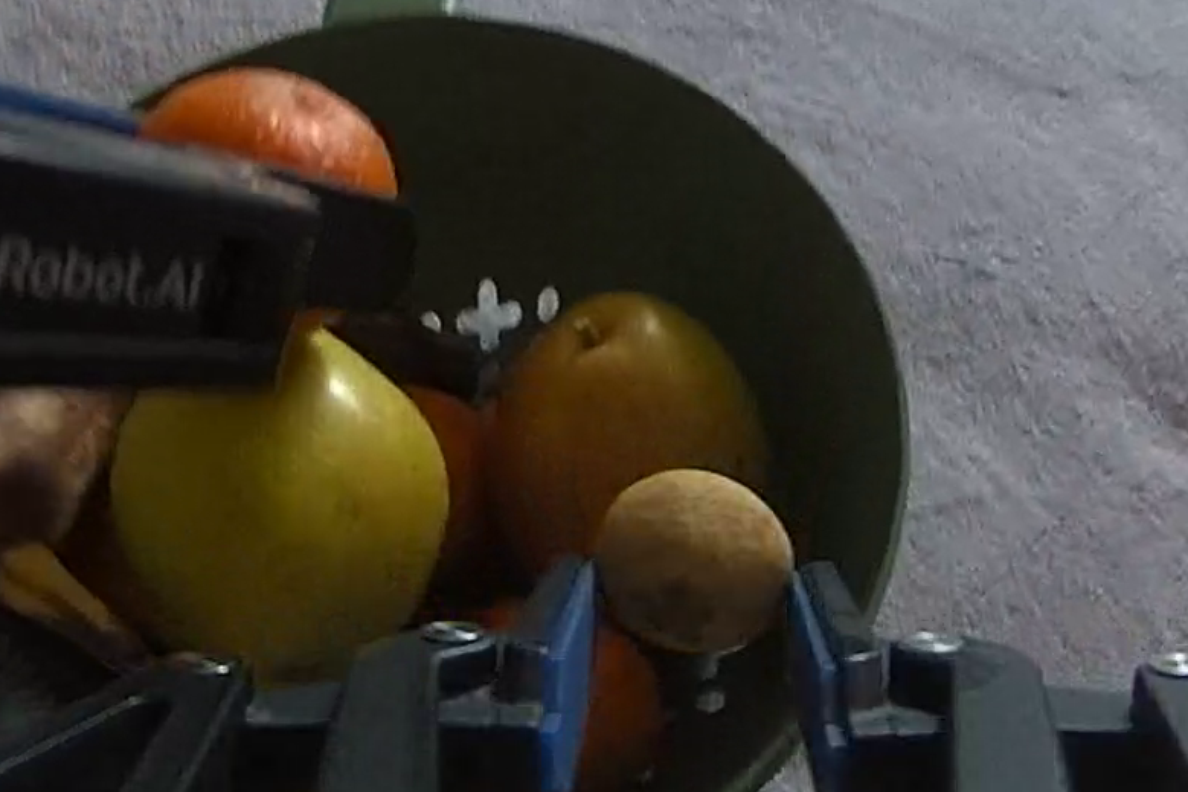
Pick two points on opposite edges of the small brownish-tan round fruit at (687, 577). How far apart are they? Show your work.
True size ~ 2.3 cm
Edges: (667, 649), (716, 474)
Size in pixels = sqrt((716 - 667)**2 + (649 - 474)**2) = 182 px
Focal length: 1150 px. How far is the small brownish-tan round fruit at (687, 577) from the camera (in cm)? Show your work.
Distance = focal length * true size / size in pixels = 1150 * 2.3 / 182 = 14.5 cm
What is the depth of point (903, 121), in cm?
34.8
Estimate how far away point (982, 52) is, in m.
0.374
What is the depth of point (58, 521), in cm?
17.2
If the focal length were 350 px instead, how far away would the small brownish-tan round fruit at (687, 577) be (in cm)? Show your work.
Distance = focal length * true size / size in pixels = 350 * 2.3 / 182 = 4.4 cm
